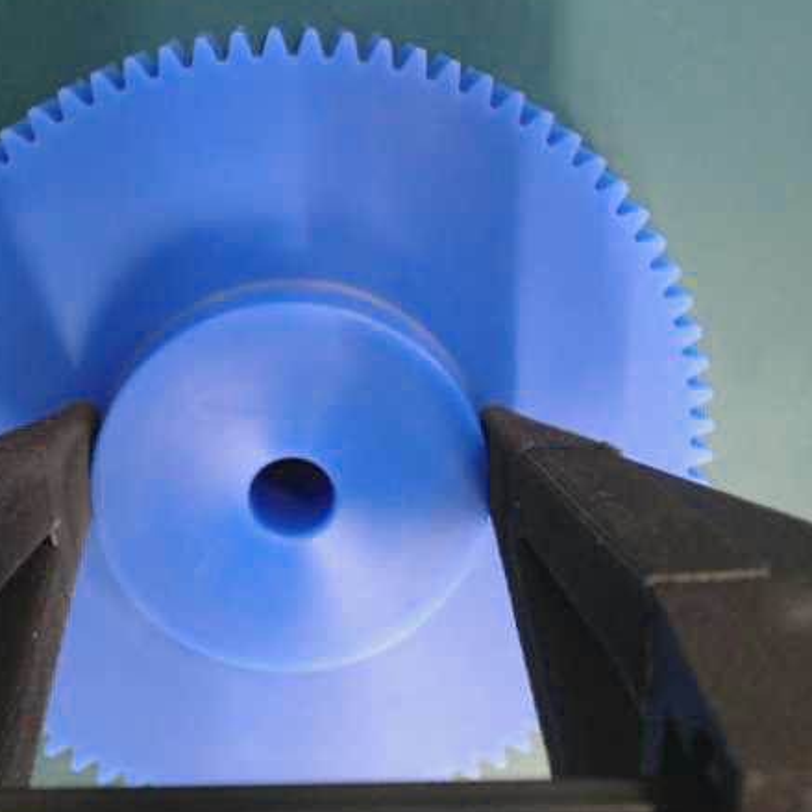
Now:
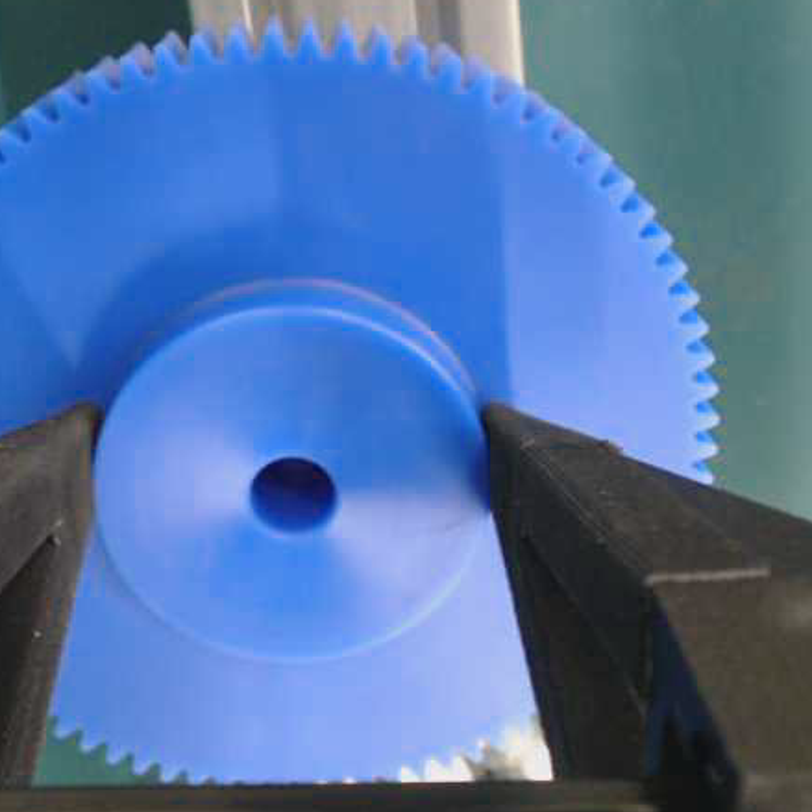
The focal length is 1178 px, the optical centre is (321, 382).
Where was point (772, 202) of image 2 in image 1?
out of view
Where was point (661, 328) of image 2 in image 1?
moved
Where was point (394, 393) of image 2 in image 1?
moved
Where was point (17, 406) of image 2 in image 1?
moved
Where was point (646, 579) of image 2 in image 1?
on the gripper
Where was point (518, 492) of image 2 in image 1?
on the gripper
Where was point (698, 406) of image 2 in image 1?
moved
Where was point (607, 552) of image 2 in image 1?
on the gripper
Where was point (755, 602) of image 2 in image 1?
on the gripper
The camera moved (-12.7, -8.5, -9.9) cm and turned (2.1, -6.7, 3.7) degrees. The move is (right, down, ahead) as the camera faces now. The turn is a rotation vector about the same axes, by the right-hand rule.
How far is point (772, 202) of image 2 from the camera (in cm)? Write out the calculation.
In image 1: out of view, so can't triangulate
Depth ≈ 24.4 cm
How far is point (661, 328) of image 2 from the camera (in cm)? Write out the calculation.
In image 1: it moved, so can't triangulate
Depth ≈ 16.7 cm
